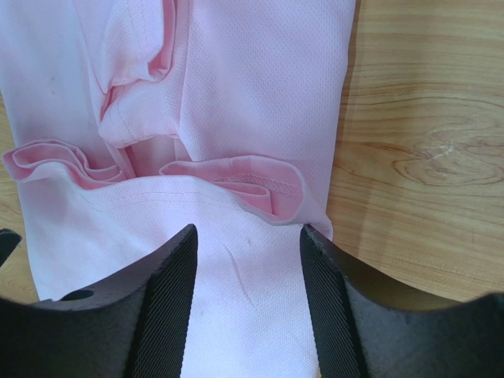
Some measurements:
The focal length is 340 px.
Is the light pink cotton t-shirt near x=170, y=95 positioned less than 10 centimetres from the arm's fingertips? Answer: Yes
